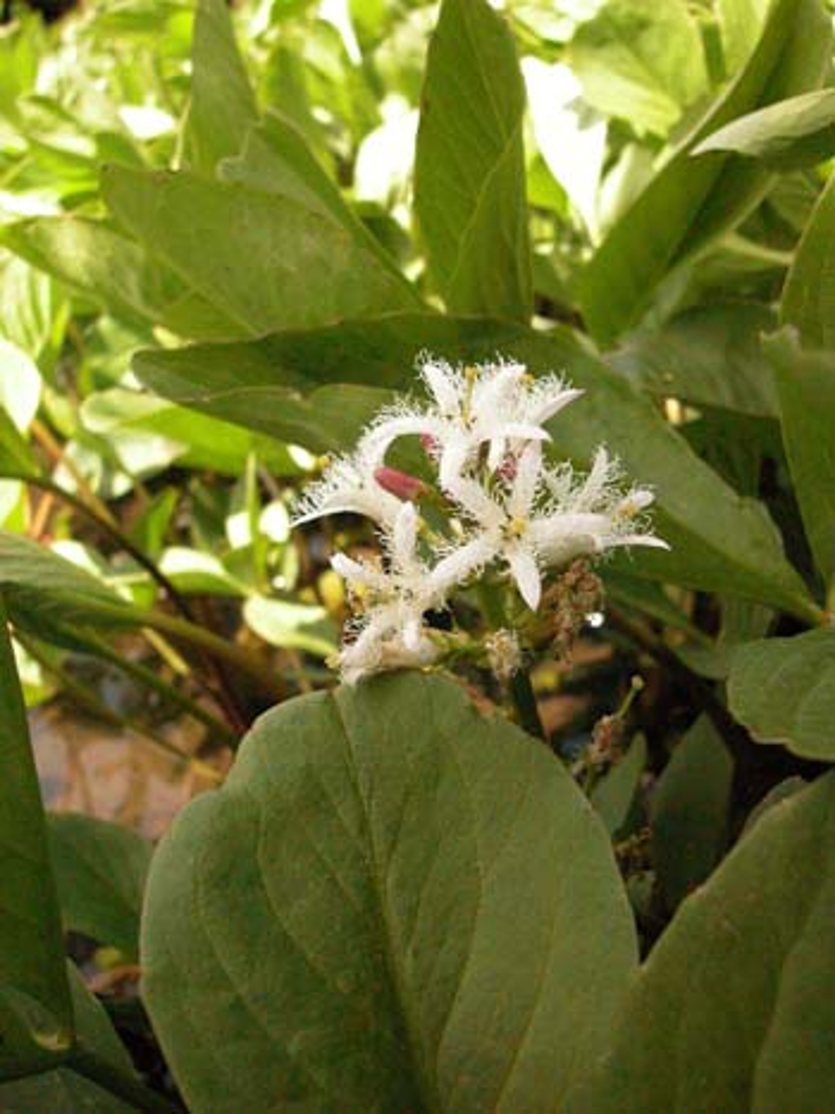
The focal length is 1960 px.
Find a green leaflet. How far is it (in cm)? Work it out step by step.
Pixel: (258, 251)
Opposite edges: (103, 189), (413, 304)
Apparent size = √((413 − 103)² + (304 − 189)²) = 331 px
True size ≈ 5.1 cm
Depth = focal length × true size / apparent size = 1960 × 5.1 / 331 = 30.2 cm
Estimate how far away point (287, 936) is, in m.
0.239
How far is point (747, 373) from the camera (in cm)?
32.3
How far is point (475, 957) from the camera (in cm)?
23.7
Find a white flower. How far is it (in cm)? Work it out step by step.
Pixel: (468, 509)
Opposite edges: (339, 657), (578, 394)
Apparent size = √((578 − 339)² + (657 − 394)²) = 355 px
True size ≈ 4.7 cm
Depth = focal length × true size / apparent size = 1960 × 4.7 / 355 = 25.9 cm
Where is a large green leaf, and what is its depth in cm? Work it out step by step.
Pixel: (602, 416)
Opposite edges: (139, 354), (817, 611)
Apparent size = √((817 − 139)² + (611 − 354)²) = 725 px
True size ≈ 10.2 cm
Depth = focal length × true size / apparent size = 1960 × 10.2 / 725 = 27.6 cm
